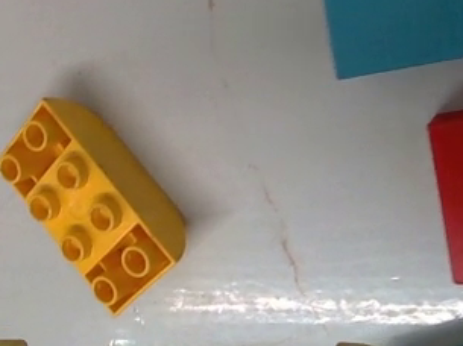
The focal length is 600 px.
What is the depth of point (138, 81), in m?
0.18
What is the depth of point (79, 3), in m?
0.19
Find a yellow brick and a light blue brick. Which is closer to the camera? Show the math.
Yellow brick: at (82, 184), depth ≈ 17.6 cm
Light blue brick: at (430, 12), depth ≈ 11.3 cm
Comparison: 11.3 < 17.6
Answer: light blue brick
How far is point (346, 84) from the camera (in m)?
0.15
